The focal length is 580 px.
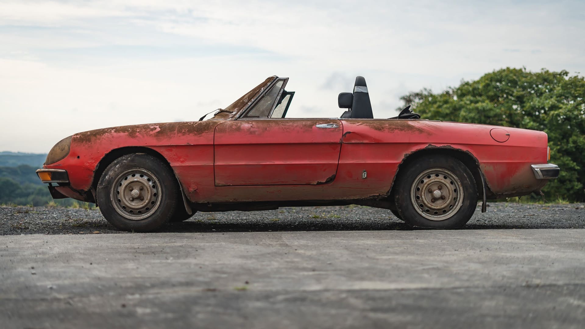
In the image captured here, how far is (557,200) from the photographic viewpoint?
13.8 meters

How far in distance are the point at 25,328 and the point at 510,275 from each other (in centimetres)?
238

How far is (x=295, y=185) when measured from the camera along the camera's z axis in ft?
18.3

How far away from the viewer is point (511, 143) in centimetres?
584

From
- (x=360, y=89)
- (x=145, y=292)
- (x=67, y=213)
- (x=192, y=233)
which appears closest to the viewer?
(x=145, y=292)

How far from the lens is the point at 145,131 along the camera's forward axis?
18.7ft

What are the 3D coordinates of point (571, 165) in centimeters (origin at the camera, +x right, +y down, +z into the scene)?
(1341, 5, 2769)

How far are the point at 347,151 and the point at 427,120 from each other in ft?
3.19

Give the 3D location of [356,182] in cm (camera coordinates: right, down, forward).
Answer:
(62, 18, 562)

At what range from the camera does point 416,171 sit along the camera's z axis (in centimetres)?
564

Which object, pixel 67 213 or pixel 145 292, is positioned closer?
pixel 145 292

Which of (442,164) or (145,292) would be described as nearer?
(145,292)

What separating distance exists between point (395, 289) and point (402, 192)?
118 inches

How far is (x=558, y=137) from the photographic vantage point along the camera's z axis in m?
28.5

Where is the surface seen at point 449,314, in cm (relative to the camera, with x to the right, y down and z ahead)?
(64, 62, 237)

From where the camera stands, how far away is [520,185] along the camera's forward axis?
585cm

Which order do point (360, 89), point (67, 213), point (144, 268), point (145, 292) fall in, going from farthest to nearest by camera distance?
1. point (67, 213)
2. point (360, 89)
3. point (144, 268)
4. point (145, 292)

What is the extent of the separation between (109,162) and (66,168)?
0.41 metres

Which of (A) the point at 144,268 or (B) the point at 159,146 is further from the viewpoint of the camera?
(B) the point at 159,146

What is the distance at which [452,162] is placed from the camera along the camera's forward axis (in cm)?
568

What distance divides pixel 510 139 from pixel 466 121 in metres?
25.5

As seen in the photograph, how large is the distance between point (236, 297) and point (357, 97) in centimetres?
393

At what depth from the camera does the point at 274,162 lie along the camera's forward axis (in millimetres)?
5527
